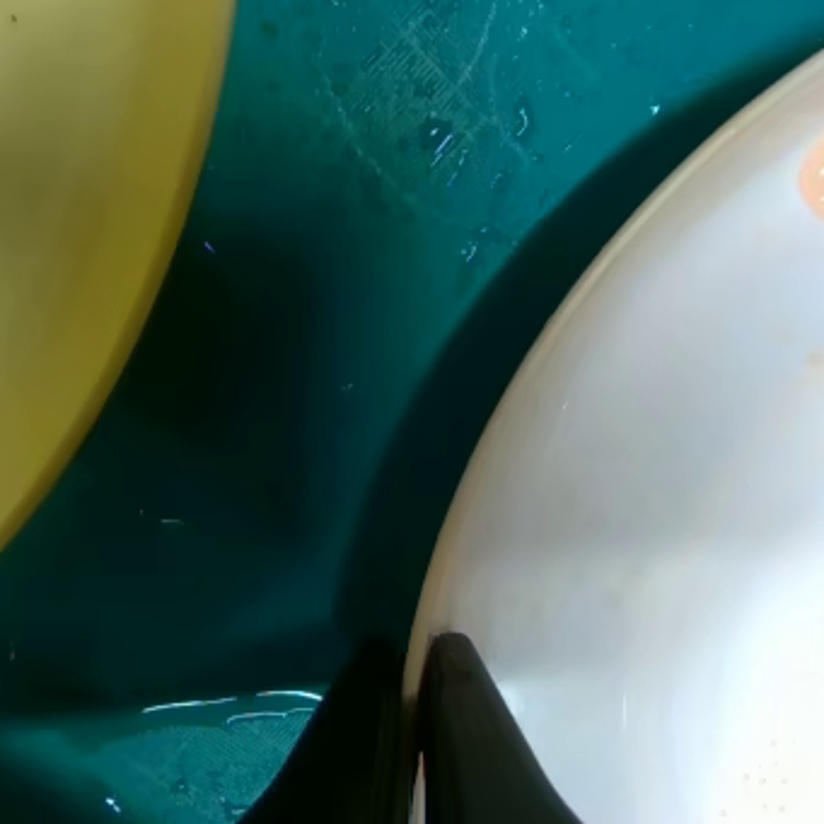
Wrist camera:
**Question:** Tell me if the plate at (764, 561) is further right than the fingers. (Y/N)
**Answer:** Y

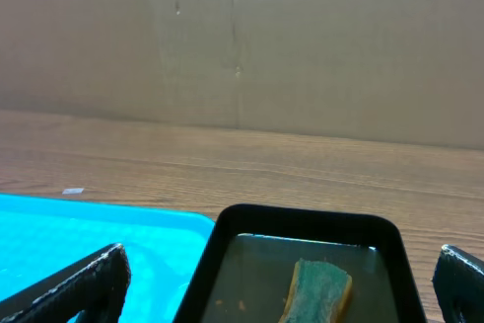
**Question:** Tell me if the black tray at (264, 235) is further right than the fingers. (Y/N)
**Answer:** N

